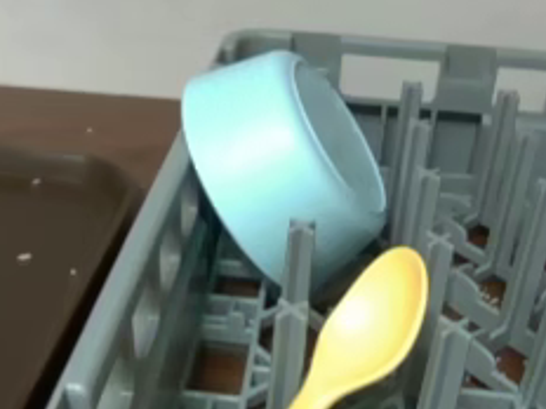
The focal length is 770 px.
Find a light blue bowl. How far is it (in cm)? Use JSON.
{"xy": [283, 161], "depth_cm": 31.7}
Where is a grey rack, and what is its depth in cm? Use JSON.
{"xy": [540, 193], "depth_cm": 33.3}
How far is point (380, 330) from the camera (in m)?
0.240
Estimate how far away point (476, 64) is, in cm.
46.7
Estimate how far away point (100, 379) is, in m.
0.212
